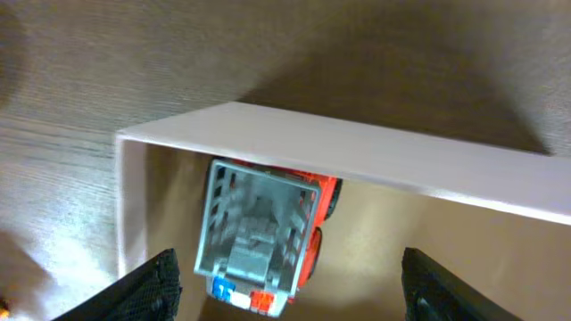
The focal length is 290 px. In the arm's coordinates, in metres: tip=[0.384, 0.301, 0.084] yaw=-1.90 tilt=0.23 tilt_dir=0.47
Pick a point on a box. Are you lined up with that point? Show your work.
Box: at (397, 165)
Going straight down, the gripper lands at: (290, 236)
Error right in the image: about 0.034 m
Error up in the image: about 0.034 m
Image right, in the arm's axes = (cos(yaw), sin(yaw)) = (cos(-1.90), sin(-1.90)) = (-0.323, -0.946)
Image up, in the arm's axes = (-sin(yaw), cos(yaw)) = (0.946, -0.323)
Move = error right * image right + error up * image up = 0.034 * (-0.323, -0.946) + 0.034 * (0.946, -0.323) = (0.021, -0.043) m
New position = tip + move = (0.384, 0.301) + (0.021, -0.043) = (0.405, 0.258) m
Distance to move = sqrt(0.021^2 + (-0.043)^2) = 0.048 m
Lined up (within 0.02 m)? 0.048 >= 0.02, so no
